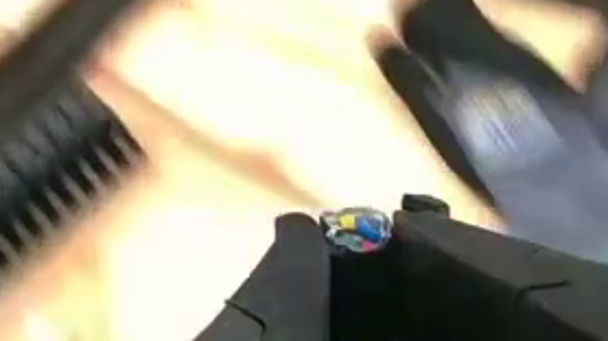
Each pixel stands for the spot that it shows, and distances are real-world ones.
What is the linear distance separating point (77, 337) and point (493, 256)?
0.369 metres

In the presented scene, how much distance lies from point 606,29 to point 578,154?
0.291ft

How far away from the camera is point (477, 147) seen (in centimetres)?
36.7

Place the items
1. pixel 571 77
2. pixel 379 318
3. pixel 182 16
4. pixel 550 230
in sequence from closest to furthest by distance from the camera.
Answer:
pixel 379 318 < pixel 550 230 < pixel 571 77 < pixel 182 16

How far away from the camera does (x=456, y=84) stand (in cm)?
39.3

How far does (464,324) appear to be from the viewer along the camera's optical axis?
72mm

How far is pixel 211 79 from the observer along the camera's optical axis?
1.585ft

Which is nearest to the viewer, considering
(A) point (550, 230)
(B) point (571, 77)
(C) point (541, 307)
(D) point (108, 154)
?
(C) point (541, 307)

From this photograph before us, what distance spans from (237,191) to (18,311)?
0.153m

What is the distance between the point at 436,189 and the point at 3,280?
277mm

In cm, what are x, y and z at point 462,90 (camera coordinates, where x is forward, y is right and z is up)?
(38.9, 8.7, 4.4)

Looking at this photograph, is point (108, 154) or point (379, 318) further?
point (108, 154)

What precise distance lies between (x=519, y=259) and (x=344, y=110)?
35.2cm

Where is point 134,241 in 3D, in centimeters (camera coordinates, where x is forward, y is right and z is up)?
(42.9, -10.3, -4.2)

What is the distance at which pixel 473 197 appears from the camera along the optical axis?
36.4 centimetres

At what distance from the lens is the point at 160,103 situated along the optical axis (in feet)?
1.599

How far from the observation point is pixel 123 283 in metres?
0.415

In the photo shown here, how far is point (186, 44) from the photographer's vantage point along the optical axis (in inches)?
20.22

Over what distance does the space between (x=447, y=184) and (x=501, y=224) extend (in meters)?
0.037

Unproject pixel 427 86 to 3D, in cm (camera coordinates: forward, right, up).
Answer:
(39.9, 7.0, 4.8)

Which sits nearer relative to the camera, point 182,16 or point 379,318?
point 379,318

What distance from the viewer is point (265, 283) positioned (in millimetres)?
80

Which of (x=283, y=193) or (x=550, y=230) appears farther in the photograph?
(x=283, y=193)
